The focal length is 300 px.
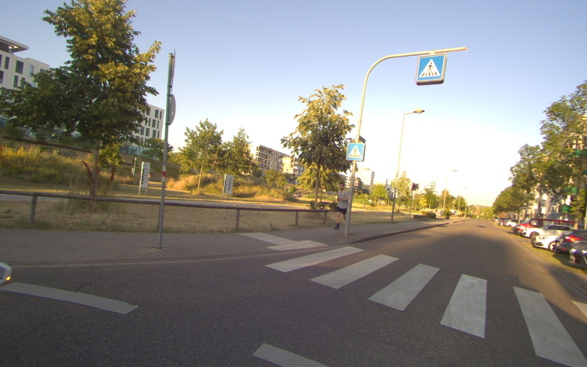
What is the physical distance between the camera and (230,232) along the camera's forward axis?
8965 millimetres

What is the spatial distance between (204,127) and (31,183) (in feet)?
43.6

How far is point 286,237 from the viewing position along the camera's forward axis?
30.7ft

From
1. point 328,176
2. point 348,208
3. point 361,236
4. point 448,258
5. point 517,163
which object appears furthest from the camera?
point 517,163

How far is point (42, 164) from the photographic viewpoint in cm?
1826

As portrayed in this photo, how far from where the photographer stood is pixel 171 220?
414 inches

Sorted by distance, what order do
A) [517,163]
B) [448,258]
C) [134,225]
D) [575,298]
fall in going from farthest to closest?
[517,163], [448,258], [134,225], [575,298]

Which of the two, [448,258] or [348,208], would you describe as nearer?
[448,258]

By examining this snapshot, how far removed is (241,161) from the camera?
116ft

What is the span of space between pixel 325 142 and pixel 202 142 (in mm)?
14536

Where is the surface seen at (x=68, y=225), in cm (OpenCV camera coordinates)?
(-528, 77, 703)

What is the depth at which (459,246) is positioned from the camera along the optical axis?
1393 cm

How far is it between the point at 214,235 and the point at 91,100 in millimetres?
5509

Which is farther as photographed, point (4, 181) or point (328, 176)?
point (328, 176)

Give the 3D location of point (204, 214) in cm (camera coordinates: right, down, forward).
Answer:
(-395, 96, 1324)

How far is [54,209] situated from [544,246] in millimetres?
22352

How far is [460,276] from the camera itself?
23.7 feet

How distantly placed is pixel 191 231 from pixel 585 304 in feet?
30.8

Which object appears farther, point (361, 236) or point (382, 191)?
point (382, 191)

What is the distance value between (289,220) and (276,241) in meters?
5.34

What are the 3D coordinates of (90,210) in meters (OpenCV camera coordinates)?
(-5.94, 0.53, 8.78)

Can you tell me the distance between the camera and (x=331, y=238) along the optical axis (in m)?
10.0

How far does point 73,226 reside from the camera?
23.3 ft
